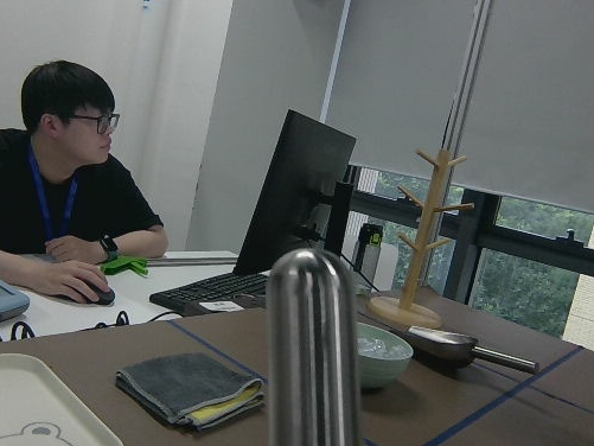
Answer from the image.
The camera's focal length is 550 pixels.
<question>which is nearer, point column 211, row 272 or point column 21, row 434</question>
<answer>point column 21, row 434</answer>
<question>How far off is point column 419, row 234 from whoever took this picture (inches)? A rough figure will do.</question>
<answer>44in</answer>
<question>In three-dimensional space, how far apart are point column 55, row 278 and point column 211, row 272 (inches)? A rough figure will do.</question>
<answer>20in</answer>
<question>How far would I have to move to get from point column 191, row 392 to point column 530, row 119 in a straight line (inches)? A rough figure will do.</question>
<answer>60in</answer>
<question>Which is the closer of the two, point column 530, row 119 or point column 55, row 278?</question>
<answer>point column 55, row 278</answer>
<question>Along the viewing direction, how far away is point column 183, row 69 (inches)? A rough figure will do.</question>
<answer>93in</answer>
